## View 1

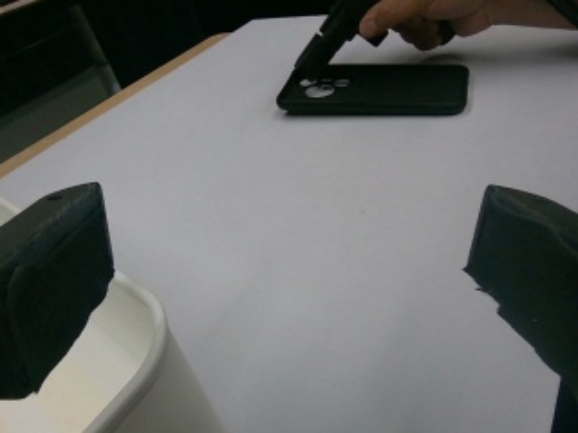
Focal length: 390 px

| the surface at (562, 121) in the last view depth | 12 inches |
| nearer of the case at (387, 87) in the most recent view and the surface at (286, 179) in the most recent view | the surface at (286, 179) in the most recent view |
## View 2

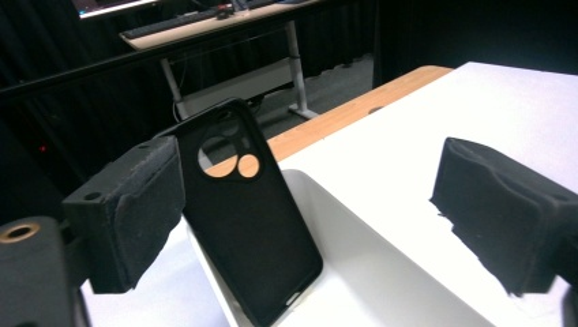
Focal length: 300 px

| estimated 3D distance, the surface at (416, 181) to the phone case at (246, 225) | 9 inches |
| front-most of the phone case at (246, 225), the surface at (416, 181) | the phone case at (246, 225) |
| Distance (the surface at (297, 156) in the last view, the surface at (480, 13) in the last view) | 48 inches |
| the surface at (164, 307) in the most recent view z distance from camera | 10 inches |
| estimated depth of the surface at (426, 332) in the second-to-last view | 7 inches |
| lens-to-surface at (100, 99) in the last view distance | 66 inches |
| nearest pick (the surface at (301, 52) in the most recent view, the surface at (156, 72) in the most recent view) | the surface at (156, 72) in the most recent view |
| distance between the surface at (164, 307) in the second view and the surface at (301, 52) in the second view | 90 inches |
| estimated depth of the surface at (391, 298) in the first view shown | 8 inches |
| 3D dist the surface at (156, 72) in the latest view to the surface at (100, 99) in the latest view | 14 inches |
